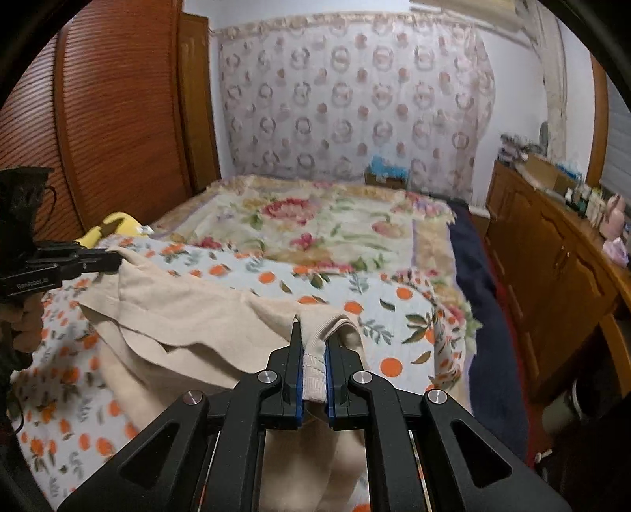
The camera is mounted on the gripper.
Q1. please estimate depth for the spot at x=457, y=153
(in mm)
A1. 1499 mm

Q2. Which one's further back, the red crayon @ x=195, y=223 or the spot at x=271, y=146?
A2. Not found

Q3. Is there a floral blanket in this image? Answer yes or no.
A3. Yes

